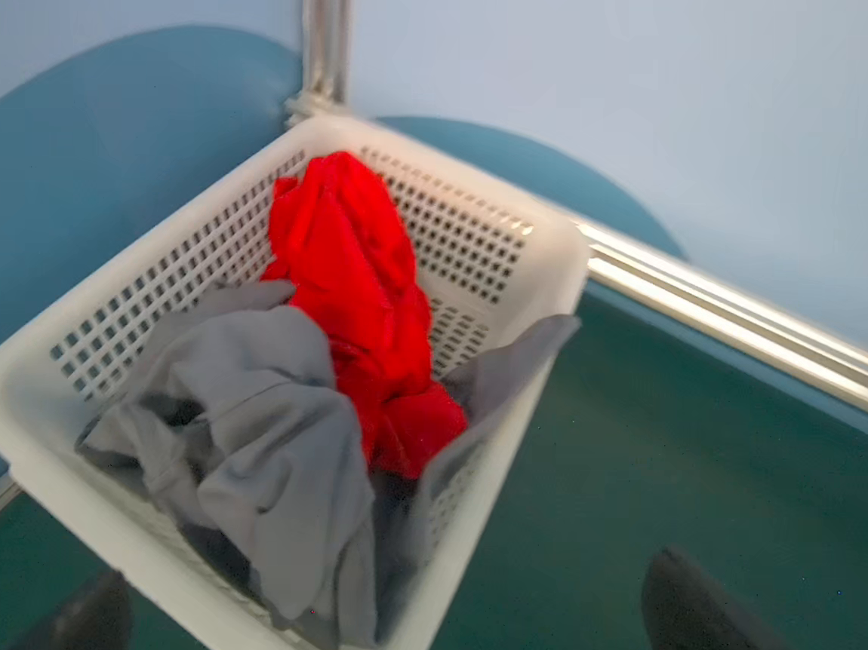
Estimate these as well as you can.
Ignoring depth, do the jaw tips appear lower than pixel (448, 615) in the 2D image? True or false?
False.

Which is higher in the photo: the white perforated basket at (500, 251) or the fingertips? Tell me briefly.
The white perforated basket at (500, 251) is higher in the photo.

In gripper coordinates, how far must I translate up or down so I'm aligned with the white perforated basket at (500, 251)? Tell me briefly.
Go 9.1 cm down.

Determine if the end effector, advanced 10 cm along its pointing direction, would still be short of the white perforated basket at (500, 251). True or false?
true

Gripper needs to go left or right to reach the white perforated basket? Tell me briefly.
right

